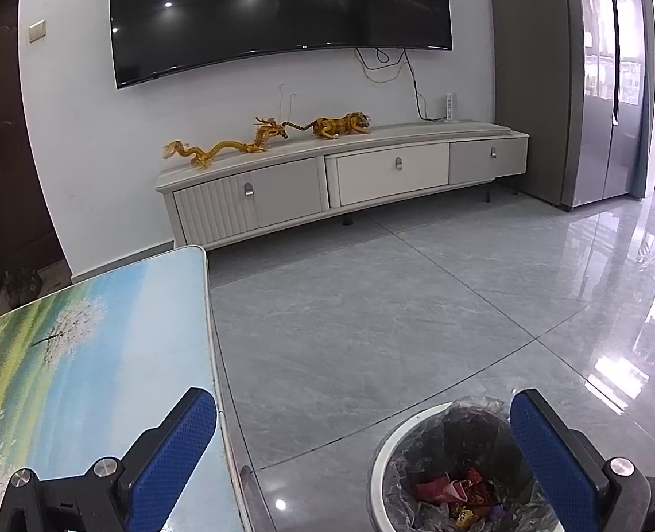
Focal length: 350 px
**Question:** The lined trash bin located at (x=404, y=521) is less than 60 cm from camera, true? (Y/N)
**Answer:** Y.

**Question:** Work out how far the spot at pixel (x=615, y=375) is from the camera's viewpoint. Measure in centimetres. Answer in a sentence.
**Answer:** The range from the camera to the spot at pixel (x=615, y=375) is 66.6 cm.

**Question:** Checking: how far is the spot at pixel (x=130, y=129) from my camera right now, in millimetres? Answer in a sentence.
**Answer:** The camera is separated from the spot at pixel (x=130, y=129) by 1234 mm.

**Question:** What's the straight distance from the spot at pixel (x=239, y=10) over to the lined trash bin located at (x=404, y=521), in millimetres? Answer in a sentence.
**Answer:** distance from the spot at pixel (x=239, y=10) to the lined trash bin located at (x=404, y=521) is roughly 1608 mm

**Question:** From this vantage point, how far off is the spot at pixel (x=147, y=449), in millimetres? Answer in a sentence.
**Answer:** In camera coordinates, the spot at pixel (x=147, y=449) has a depth of 72 mm.

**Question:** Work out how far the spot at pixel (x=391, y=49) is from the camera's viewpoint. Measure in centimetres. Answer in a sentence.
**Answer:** The range from the camera to the spot at pixel (x=391, y=49) is 147.5 cm.

